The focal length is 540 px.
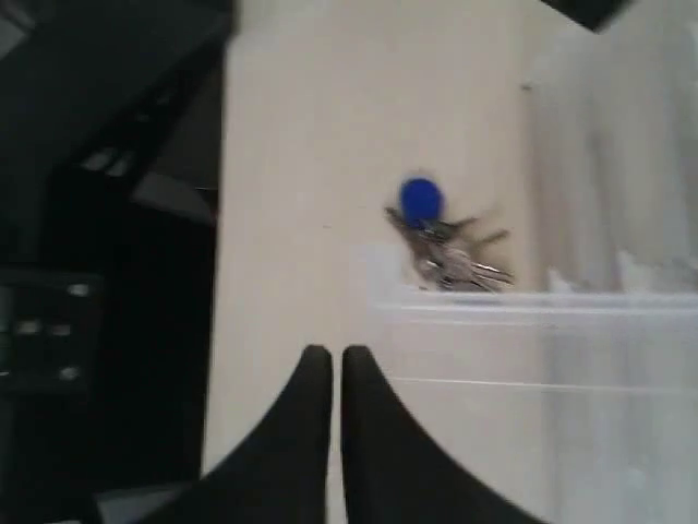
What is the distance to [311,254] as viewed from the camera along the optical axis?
375mm

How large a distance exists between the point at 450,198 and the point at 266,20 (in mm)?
198

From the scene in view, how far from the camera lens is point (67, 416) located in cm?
33.0

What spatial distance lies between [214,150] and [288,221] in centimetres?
7.4

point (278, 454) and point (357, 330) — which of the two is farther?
point (357, 330)

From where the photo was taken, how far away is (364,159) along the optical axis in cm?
39.6

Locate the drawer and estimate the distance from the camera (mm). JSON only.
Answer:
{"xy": [524, 309], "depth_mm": 375}

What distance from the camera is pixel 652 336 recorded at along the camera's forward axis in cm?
37.1

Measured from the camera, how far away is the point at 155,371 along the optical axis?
13.55 inches

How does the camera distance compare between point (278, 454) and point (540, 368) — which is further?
point (540, 368)

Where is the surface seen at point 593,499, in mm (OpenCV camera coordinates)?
(156, 164, 344)

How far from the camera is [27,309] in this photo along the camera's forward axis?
1.128 ft

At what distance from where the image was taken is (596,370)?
1.198 feet

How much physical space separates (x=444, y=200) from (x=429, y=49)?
12.5cm

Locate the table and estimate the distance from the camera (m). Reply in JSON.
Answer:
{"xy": [296, 143], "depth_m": 0.395}

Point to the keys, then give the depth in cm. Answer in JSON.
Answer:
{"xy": [447, 249], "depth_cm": 38.1}

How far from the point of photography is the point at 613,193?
0.399m

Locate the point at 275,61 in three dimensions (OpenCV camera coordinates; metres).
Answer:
(-0.055, -0.136, 0.410)

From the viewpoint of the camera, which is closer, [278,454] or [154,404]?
[278,454]

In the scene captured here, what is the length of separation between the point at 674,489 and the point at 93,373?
0.376 m
